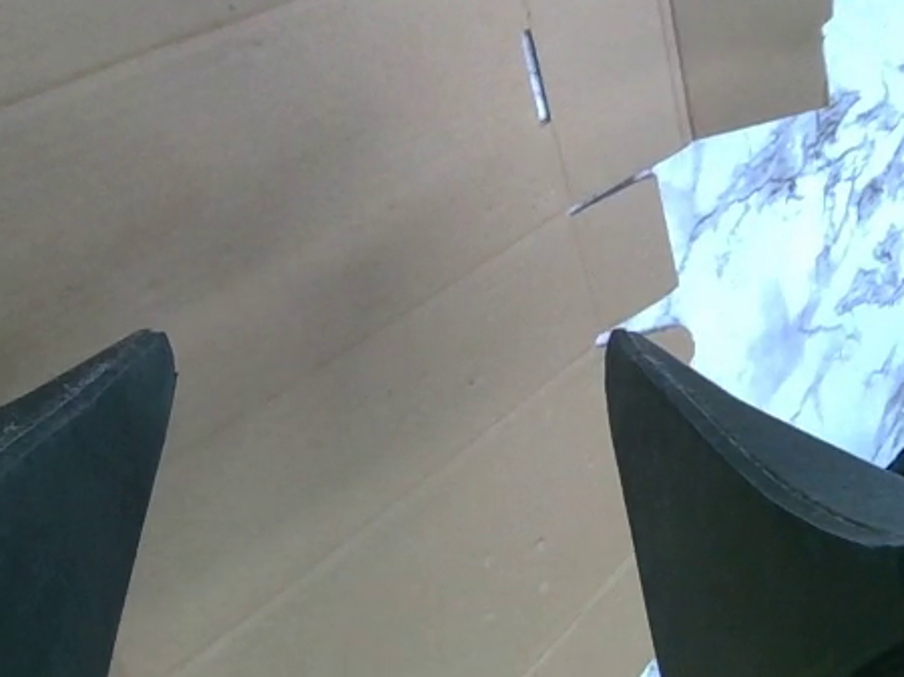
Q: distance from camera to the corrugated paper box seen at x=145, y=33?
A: 19.3 centimeters
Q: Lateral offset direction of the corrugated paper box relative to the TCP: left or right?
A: left
